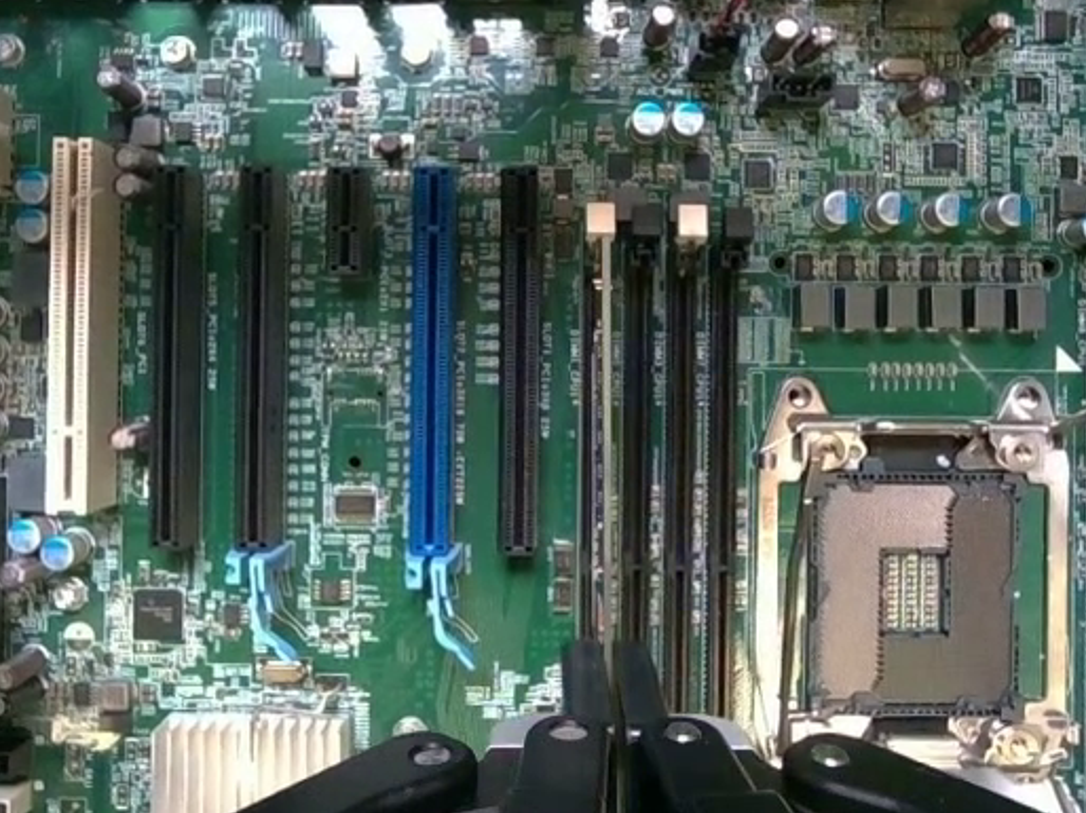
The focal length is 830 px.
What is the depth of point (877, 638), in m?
0.199
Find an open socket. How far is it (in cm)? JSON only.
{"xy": [911, 581], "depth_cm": 20.0}
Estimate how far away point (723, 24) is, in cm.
18.4
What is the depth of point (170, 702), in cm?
20.1
